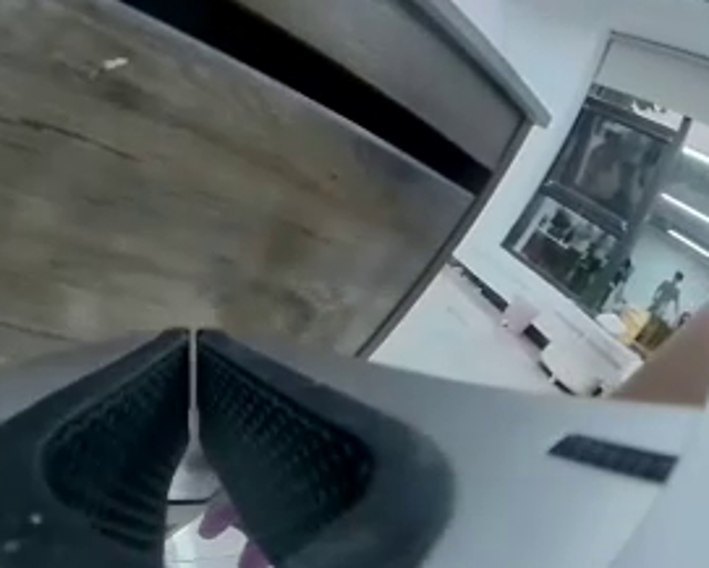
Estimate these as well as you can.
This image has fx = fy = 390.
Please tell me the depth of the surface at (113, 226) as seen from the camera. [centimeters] 18.1 cm
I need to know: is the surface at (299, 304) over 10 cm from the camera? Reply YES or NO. YES
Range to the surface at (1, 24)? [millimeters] 89 mm
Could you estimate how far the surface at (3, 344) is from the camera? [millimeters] 192 mm
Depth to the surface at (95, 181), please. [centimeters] 15.9 cm
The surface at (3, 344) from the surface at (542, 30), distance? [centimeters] 462.2 cm
